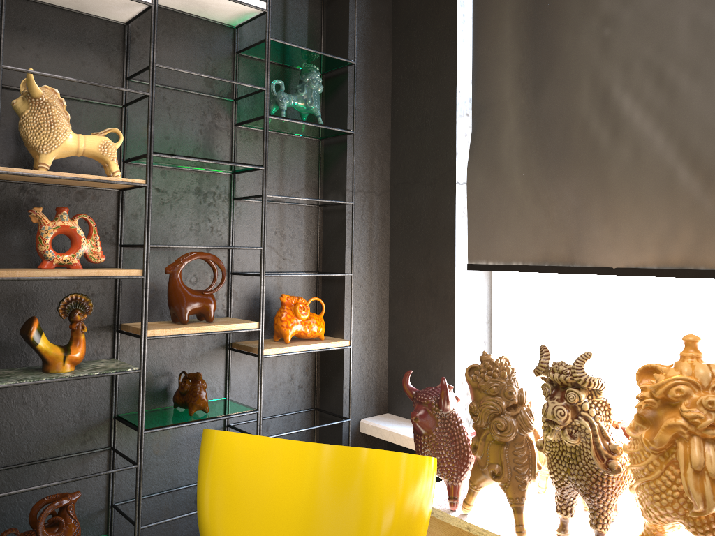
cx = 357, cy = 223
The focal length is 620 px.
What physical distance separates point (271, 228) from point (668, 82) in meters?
1.76

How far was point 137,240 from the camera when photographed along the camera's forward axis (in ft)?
8.21

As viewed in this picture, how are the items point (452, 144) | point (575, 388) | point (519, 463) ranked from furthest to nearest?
point (452, 144)
point (519, 463)
point (575, 388)

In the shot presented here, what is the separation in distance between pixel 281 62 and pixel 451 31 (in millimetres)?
823

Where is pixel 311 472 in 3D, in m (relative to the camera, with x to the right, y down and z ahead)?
(-0.12, 0.64, 1.59)

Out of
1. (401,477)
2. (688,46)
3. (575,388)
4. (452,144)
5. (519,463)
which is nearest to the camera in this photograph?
(401,477)

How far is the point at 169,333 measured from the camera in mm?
2305

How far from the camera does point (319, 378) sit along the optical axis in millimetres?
3091

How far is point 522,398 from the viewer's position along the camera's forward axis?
1.88 meters

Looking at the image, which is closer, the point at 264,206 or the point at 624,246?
the point at 624,246

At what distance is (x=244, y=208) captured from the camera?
9.29ft

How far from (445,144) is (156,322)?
4.99 feet

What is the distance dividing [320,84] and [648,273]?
5.40 feet

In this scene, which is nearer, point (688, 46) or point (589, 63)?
point (688, 46)

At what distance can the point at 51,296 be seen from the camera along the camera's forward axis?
2.28m

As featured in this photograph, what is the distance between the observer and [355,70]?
9.67ft

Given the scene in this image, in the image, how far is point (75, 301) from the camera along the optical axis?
86.3 inches

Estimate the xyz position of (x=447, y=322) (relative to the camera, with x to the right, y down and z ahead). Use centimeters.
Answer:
(42, 46, 287)

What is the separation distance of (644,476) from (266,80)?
6.47 feet

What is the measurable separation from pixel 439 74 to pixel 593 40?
797mm

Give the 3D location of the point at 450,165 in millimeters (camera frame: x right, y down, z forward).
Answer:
(438, -270, 2900)

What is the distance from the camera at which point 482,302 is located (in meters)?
2.97
